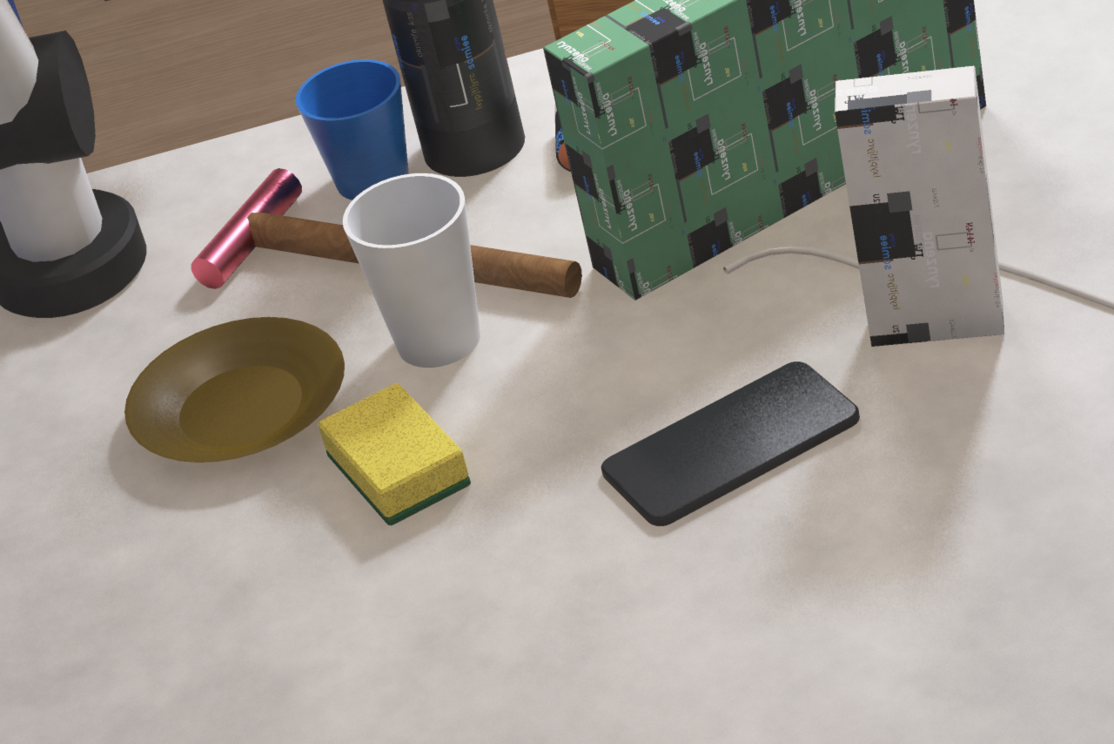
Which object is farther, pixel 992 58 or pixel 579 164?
pixel 992 58

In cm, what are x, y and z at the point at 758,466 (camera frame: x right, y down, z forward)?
(12.4, 5.8, 180.7)

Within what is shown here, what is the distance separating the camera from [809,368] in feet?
6.140

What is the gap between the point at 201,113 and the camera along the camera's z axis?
13.336 ft

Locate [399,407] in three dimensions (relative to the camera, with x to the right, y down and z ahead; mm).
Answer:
(-101, 23, 1885)

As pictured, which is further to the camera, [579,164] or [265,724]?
[579,164]

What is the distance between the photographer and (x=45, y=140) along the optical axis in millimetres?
2009

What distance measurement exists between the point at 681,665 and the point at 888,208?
1.065ft

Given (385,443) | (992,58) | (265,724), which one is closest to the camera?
(265,724)

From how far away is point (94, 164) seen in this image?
4016 mm

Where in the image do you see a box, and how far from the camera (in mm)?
[724,115], 1942 mm

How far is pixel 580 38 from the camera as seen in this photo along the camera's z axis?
6.237 feet

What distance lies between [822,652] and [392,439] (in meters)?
0.334

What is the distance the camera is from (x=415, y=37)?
6.756 ft

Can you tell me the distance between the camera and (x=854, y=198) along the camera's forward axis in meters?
1.816

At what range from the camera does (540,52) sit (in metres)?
2.241

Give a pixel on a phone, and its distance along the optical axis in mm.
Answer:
(729,443), 1829 mm

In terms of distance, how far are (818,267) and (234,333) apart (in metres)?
0.399

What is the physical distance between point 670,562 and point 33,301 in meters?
0.561
